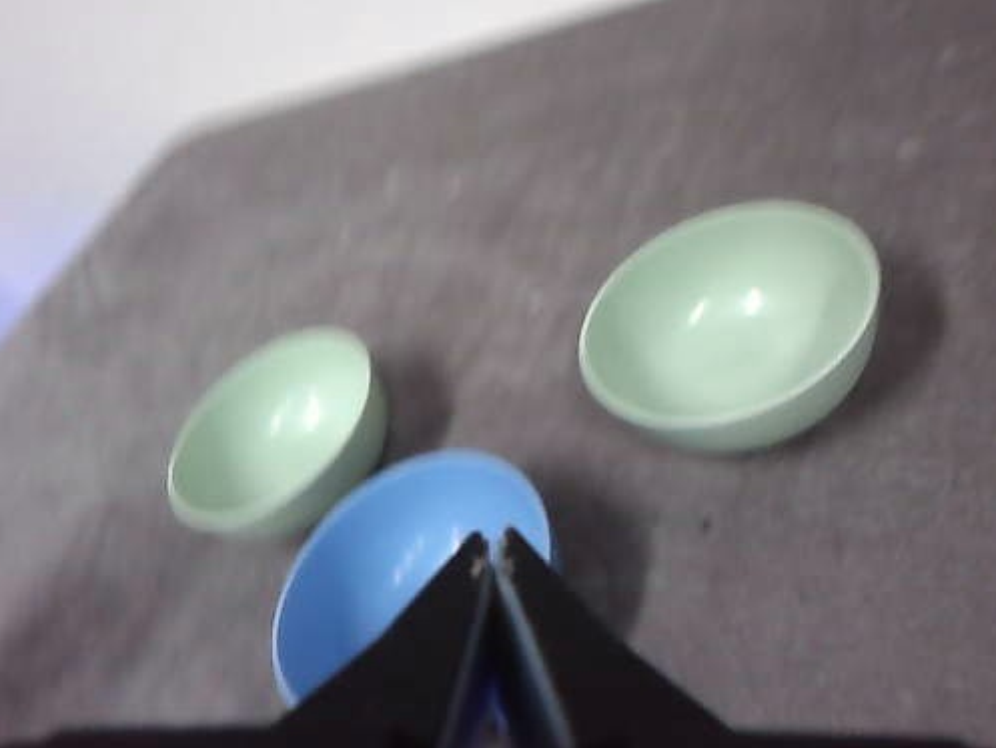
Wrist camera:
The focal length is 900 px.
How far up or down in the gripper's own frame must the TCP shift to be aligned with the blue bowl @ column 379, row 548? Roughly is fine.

17 cm down

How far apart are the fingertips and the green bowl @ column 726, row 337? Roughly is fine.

Roughly 35 cm

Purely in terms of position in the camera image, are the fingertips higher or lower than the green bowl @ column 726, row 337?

Lower

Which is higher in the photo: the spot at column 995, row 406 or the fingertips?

The spot at column 995, row 406

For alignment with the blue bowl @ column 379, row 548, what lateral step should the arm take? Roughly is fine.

6 cm left

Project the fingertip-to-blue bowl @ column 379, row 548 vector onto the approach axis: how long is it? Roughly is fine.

Roughly 27 cm

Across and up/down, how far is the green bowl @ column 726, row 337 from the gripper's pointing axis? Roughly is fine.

12 cm right, then 7 cm down

